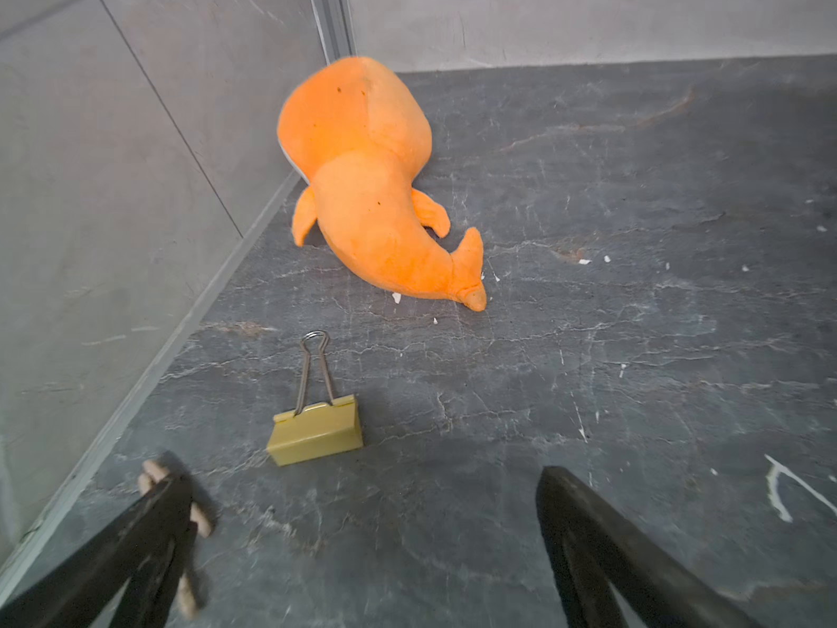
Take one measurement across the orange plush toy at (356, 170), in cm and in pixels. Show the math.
Actual size: about 18.1 cm
Edges: (312, 75), (413, 295)
Apparent size = sqrt((413 - 312)^2 + (295 - 75)^2) = 242 px
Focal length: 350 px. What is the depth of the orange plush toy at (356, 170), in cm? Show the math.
Distance = focal length * actual size / apparent size = 350 * 18.1 / 242 = 26.2 cm
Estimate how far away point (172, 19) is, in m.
0.30
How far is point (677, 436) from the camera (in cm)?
17.4
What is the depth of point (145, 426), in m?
0.24
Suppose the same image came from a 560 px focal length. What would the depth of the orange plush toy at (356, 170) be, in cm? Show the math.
Distance = focal length * actual size / apparent size = 560 * 18.1 / 242 = 41.9 cm
